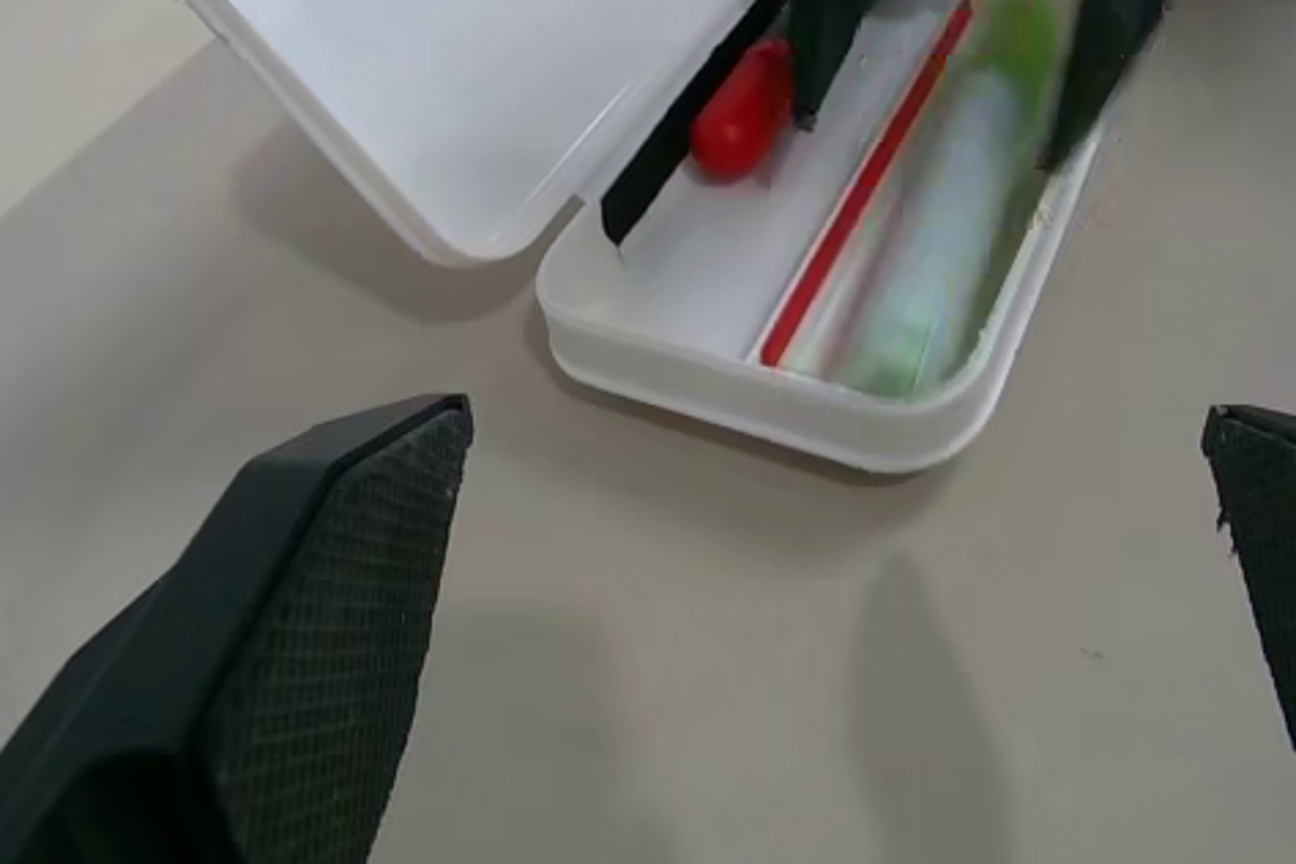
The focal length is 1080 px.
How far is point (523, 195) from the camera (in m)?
0.21
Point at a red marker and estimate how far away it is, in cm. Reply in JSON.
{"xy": [750, 113], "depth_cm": 23.4}
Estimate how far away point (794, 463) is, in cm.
19.4
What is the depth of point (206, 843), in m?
0.06
